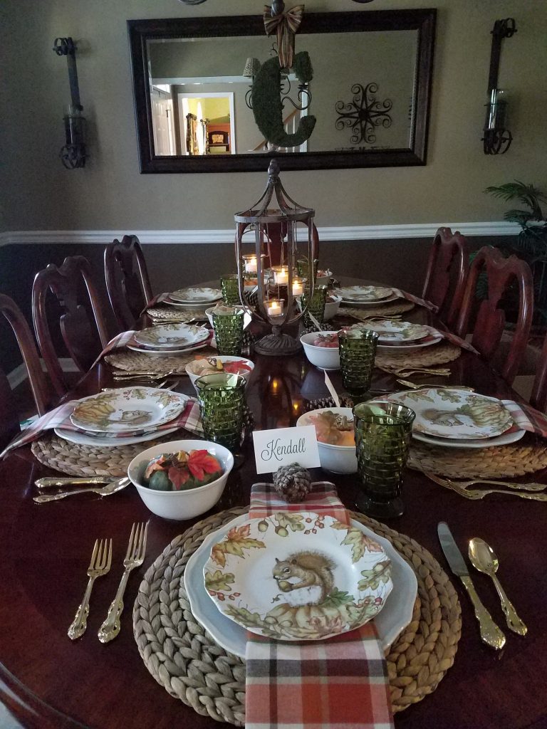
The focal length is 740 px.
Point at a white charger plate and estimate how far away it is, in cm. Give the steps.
Position in the image: (238, 634)
Edges: (188, 595), (416, 595)
Span in the image = 416 − 188 = 228 px
Real span ≈ 27.1 cm
Distance from the camera = focal length × real span / span in the image = 740 × 27.1 / 228 = 88.0 cm
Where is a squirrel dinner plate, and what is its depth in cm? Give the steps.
Position in the image: (298, 576)
Edges: (204, 572), (392, 580)
Span in the image = √((392 − 204)² + (580 − 572)²) = 188 px
Real span ≈ 23.3 cm
Distance from the camera = focal length × real span / span in the image = 740 × 23.3 / 188 = 91.7 cm
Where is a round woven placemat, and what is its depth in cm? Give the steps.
Position in the image: (226, 670)
Edges: (135, 632), (459, 629)
Span in the image = √((459 − 135)² + (632 − 629)²) = 324 px
Real span ≈ 37.2 cm
Distance from the camera = focal length × real span / span in the image = 740 × 37.2 / 324 = 85.0 cm
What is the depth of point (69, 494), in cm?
116.2
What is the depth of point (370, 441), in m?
1.097
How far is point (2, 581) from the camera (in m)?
0.964
